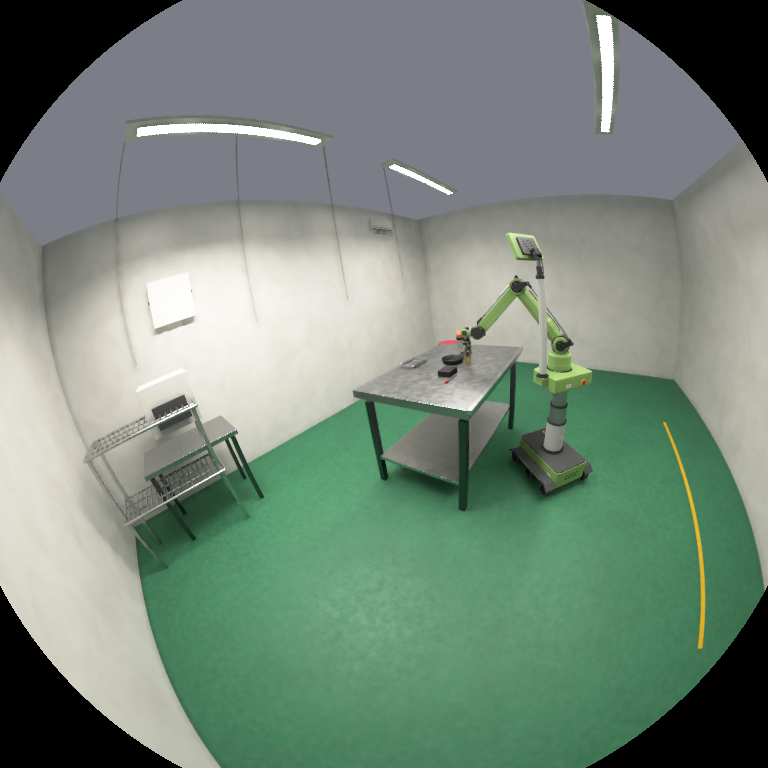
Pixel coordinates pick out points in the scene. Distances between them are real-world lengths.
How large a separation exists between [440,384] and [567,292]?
138.76 inches

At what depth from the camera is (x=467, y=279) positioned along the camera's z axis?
455.1cm

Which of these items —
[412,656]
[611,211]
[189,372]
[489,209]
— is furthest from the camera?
[489,209]

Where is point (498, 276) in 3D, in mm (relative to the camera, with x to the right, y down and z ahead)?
(2068, -1941, 4141)

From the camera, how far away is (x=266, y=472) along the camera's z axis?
249.9 centimetres

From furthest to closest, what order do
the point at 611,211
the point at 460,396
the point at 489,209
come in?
the point at 489,209, the point at 611,211, the point at 460,396

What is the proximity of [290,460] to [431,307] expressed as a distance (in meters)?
4.129

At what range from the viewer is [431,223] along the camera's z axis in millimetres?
4508

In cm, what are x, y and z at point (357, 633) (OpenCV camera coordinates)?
(-14.1, 133.2, 93.9)

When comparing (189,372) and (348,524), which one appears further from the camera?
(189,372)

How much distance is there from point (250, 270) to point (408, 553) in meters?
3.053

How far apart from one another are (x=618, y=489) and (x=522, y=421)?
1.382 meters

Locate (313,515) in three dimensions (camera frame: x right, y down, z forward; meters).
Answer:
(-0.569, 1.060, 1.875)

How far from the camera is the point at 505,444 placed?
2.338 metres

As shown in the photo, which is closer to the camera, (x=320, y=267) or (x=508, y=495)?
(x=508, y=495)

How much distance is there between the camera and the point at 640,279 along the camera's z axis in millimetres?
2457

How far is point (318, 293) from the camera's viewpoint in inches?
126.57

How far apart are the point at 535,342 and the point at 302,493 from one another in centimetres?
436.8

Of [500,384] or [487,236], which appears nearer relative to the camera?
[500,384]

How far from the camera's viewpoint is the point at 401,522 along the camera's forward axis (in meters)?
1.712

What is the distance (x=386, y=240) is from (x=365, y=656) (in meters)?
5.045

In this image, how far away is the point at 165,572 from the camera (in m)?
1.172

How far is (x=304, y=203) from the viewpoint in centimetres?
278.1
